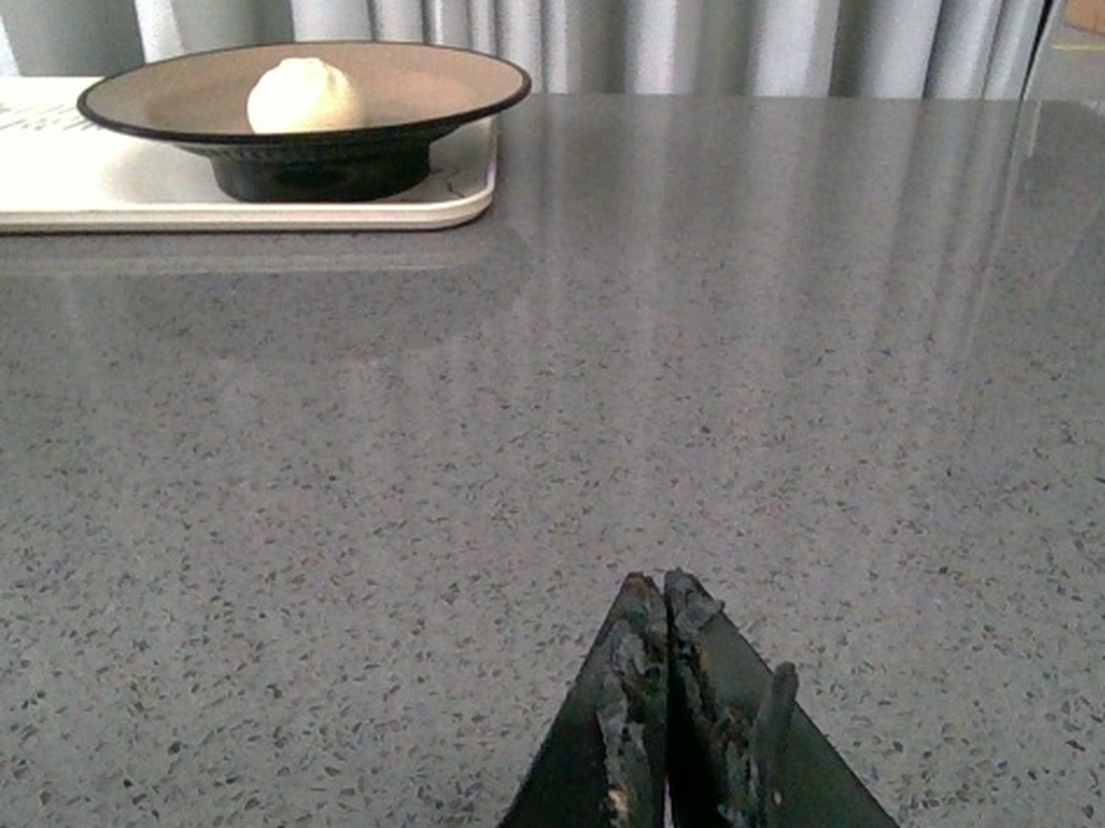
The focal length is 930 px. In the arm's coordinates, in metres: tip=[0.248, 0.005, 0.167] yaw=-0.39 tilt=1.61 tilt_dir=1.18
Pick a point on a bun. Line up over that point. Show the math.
Bun: pixel (301, 96)
Where the gripper would land: below the picture
Gap right in the picture ≈ -0.135 m
Gap up in the picture ≈ 0.384 m
Picture right, in the arm's axes = (cos(yaw), sin(yaw)) = (cos(-0.39), sin(-0.39)) = (0.925, -0.380)
Picture up, in the arm's axes = (-sin(yaw), cos(yaw)) = (0.380, 0.925)
Move = gap right × picture right + gap up × picture up = -0.135 × (0.925, -0.380) + 0.384 × (0.380, 0.925) = (0.021, 0.407) m
Goal = tip + move = (0.248, 0.005) + (0.021, 0.407) = (0.269, 0.412) m
Distance to move = √(0.021² + 0.407²) = 0.408 m
Lined up before moving (within 0.02 m)? 0.408 ≥ 0.02, so no
